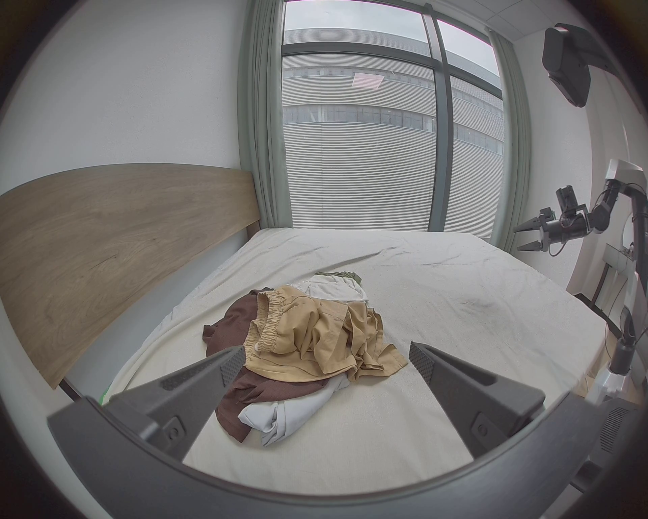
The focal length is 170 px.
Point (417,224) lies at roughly 1.53 meters from the camera.
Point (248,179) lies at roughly 1.15 meters from the camera.
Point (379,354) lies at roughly 0.36 meters from the camera.
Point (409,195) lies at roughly 1.43 meters from the camera.
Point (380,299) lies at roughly 0.56 meters from the camera.
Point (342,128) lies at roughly 1.22 meters from the camera.
